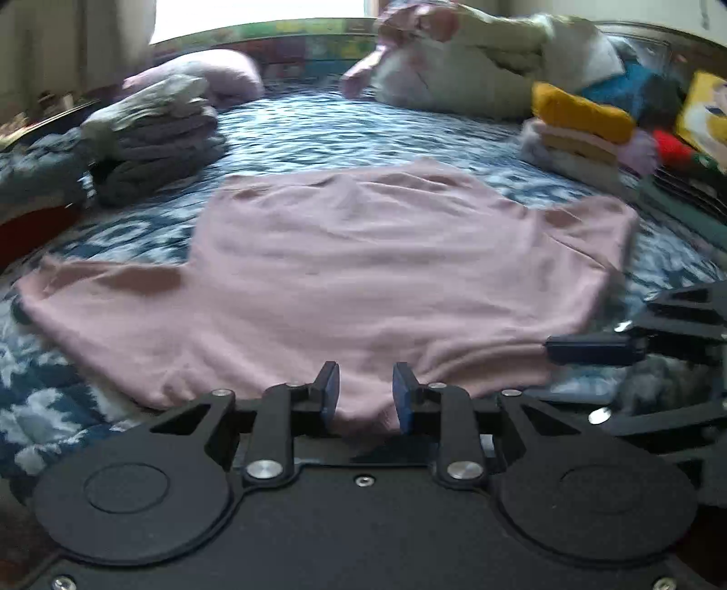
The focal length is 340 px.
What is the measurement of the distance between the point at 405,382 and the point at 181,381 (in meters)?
0.123

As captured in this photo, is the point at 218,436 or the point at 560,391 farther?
the point at 560,391

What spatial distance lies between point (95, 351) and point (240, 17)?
6.087ft

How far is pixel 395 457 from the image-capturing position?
0.153 metres

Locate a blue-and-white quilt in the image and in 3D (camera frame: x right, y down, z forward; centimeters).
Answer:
(318, 132), at (-9.3, -32.5, 62.9)

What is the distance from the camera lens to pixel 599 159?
452 mm

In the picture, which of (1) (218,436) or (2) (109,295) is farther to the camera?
(2) (109,295)

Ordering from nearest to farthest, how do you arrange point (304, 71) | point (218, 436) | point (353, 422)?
point (218, 436), point (353, 422), point (304, 71)

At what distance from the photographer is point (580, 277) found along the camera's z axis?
250 millimetres

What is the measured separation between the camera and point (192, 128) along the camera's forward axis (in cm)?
43.0

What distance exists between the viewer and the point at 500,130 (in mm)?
740

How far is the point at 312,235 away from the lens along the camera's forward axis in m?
0.288

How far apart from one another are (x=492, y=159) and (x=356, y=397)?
505 mm

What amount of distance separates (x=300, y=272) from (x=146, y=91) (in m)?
0.477

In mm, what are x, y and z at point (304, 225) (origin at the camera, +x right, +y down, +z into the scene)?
(-55, -62, 303)

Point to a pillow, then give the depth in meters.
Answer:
(218, 75), 0.988 meters

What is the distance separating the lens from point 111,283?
22.5 cm

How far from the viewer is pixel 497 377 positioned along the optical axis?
178 millimetres

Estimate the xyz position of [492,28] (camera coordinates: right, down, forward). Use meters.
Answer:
(0.357, -0.743, 0.688)
